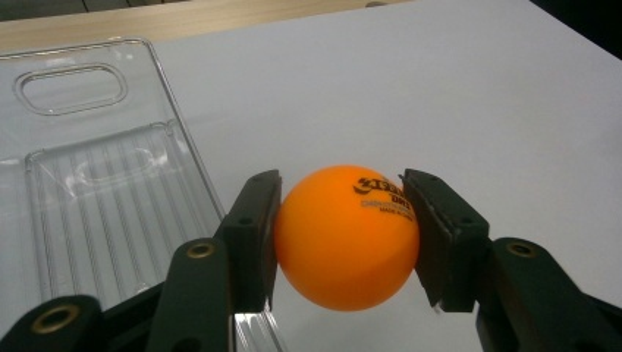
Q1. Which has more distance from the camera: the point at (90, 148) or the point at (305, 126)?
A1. Looks like the point at (305, 126).

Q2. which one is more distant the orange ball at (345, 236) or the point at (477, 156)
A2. It's the point at (477, 156).

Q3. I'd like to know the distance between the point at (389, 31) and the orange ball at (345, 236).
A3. Roughly 0.380 meters in a straight line.

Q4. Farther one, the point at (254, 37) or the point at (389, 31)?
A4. The point at (389, 31) is farther.

